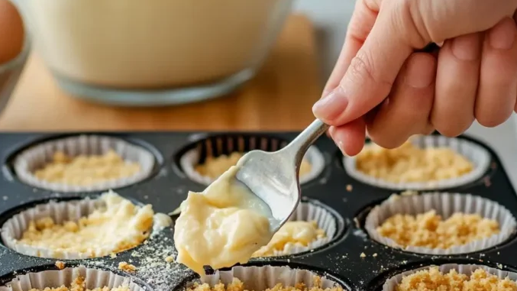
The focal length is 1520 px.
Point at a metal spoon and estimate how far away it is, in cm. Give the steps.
Position in the image: (279, 173)
Opposite edges: (269, 228), (315, 120)
Apparent size = √((315 - 269)² + (228 - 120)²) = 117 px
Physical size ≈ 5.2 cm
Depth = focal length × physical size / apparent size = 1520 × 5.2 / 117 = 67.6 cm
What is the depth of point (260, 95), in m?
0.942
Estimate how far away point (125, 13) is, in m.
0.851
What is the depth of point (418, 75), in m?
0.650
